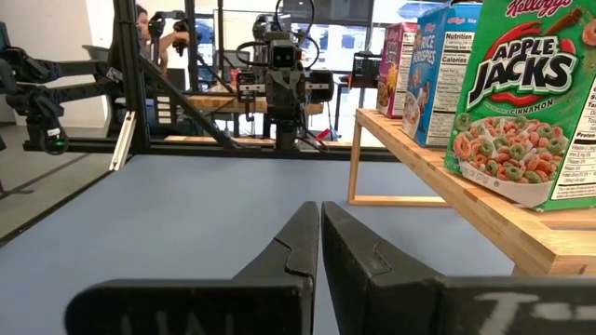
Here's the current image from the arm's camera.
> Give the depth of the spot at pixel x=352, y=46 relative to the camera. Reply in plain English.
I'd say 286.7 cm.
> how far away is the spot at pixel x=41, y=234 from the spot at pixel x=589, y=62
Reply in plain English.
Close to 54.3 cm.
> Now find how far the spot at pixel x=267, y=175 is from the spot at pixel x=352, y=46. Reply in plain English.
Just about 260.2 cm.
> Please identify which of the spot at pixel x=267, y=175 and the spot at pixel x=424, y=124 is nearest the camera. Reply in plain English.
That's the spot at pixel x=424, y=124.
> Estimate how far from the lens the spot at pixel x=454, y=17 is. Reply in plain English.
Roughly 28.9 cm from the viewpoint.
> Depth to the spot at pixel x=589, y=62, please. Reply in plain English.
15.9 cm from the camera.
> Give me the depth of the spot at pixel x=153, y=321. Reply in plain English.
The camera is 3.4 cm from the spot at pixel x=153, y=321.
